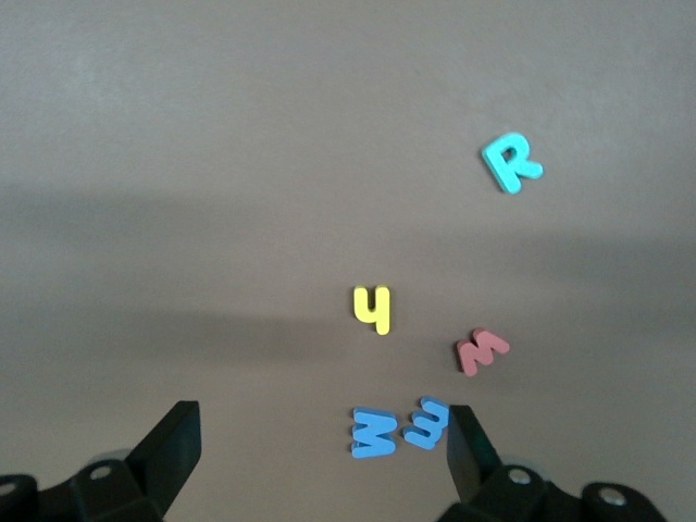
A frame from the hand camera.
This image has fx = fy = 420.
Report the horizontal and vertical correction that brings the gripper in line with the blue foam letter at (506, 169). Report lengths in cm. right by 10.7 cm; up by 11.3 cm
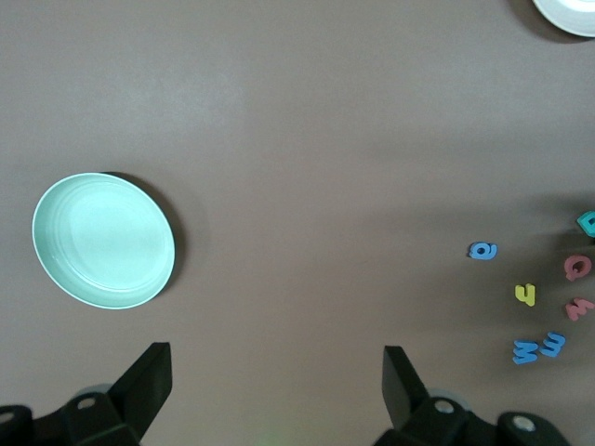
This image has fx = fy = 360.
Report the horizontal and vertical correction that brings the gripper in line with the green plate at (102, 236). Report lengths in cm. left by 27.4 cm; up by 1.8 cm
